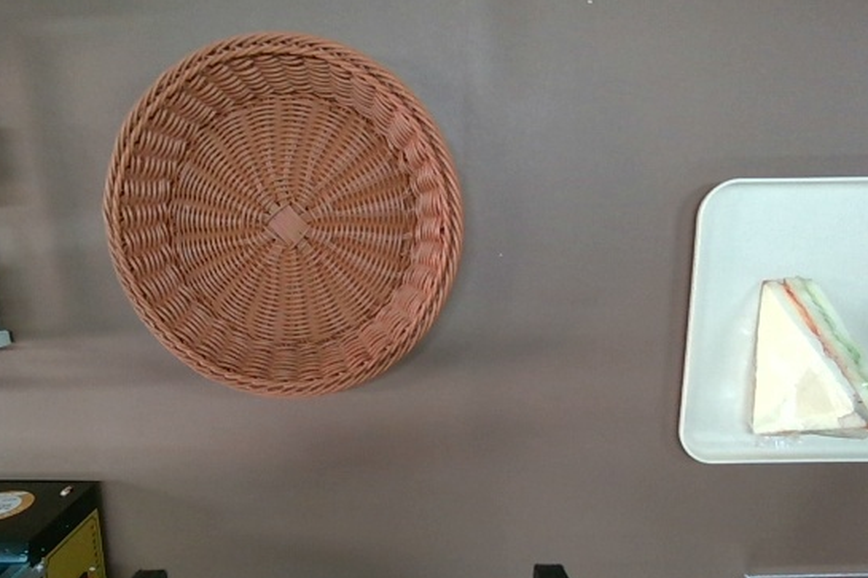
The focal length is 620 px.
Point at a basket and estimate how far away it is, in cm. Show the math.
Position in the image: (284, 206)
Endpoints: (283, 34), (283, 395)
Size in pixels = 395 - 34 = 361 px
Actual size ~ 28.9 cm
Distance from the camera = focal length * actual size / size in pixels = 620 * 28.9 / 361 = 49.6 cm
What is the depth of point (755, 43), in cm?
51.8
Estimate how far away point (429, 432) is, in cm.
59.7
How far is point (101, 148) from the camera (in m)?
0.549
